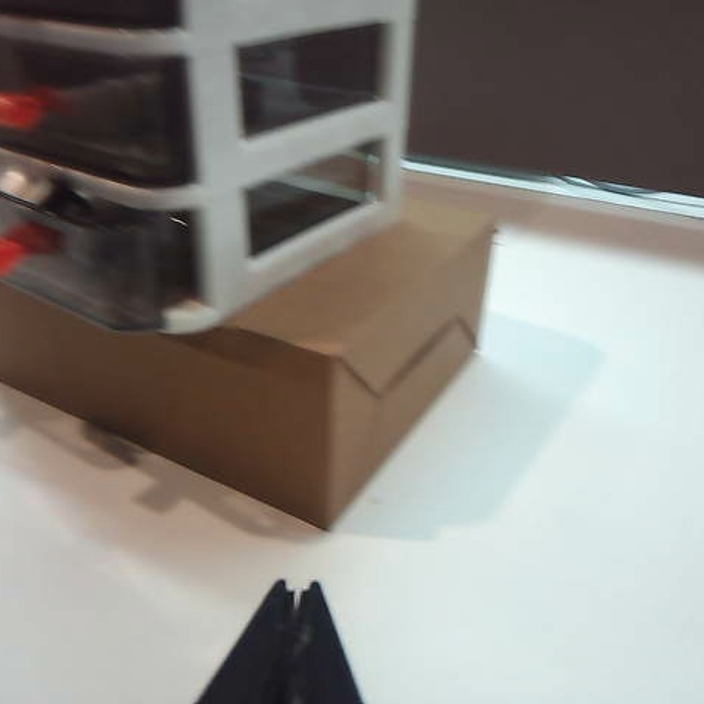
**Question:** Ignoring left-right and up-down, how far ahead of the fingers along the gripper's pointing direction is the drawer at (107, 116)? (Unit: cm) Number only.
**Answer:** 17.0

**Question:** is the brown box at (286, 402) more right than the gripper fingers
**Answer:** No

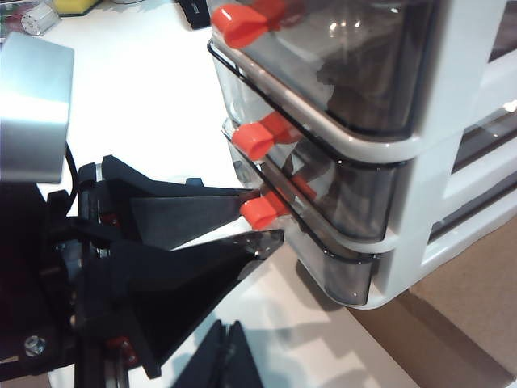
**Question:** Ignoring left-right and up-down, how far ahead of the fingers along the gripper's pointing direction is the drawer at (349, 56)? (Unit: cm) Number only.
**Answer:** 4.8

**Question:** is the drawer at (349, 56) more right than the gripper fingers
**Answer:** Yes

